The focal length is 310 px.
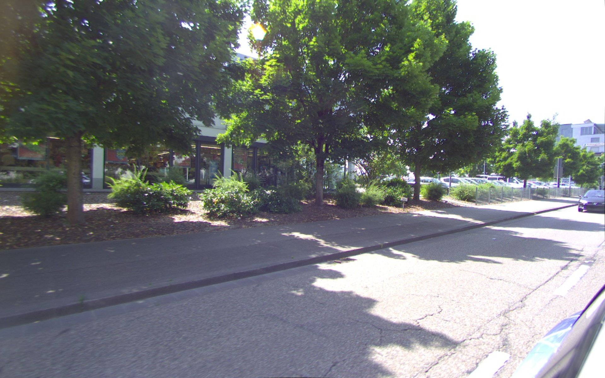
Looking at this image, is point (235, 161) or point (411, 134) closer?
point (411, 134)

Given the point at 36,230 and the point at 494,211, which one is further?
the point at 494,211

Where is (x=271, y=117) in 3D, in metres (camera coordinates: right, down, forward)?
(-0.90, -2.17, 10.35)

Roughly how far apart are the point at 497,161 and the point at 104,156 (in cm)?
3546

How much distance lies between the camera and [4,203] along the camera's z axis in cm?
953

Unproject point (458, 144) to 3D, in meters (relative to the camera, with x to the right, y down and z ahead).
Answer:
(7.76, -1.91, 15.21)

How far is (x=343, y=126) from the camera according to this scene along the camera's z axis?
1099cm

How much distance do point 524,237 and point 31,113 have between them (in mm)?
11657

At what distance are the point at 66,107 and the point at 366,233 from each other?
7050 millimetres

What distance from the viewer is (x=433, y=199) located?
1835 centimetres

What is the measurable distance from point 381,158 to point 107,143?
1286cm

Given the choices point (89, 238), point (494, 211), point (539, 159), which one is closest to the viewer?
point (89, 238)

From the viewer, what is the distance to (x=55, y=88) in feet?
15.0

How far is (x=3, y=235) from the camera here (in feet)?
20.4

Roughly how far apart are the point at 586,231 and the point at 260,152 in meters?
11.4

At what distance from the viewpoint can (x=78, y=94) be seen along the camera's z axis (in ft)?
16.2

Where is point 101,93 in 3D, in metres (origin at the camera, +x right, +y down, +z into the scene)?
(-3.77, -1.69, 5.99)

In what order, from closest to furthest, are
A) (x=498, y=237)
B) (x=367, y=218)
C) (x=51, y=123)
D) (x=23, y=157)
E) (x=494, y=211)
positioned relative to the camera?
(x=51, y=123) → (x=498, y=237) → (x=367, y=218) → (x=23, y=157) → (x=494, y=211)

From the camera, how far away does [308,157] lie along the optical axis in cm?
1671

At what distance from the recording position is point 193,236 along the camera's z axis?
23.6 ft

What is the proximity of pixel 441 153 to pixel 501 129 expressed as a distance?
2.89 m

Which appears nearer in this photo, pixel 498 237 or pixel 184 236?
pixel 184 236

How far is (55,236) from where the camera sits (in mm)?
6338
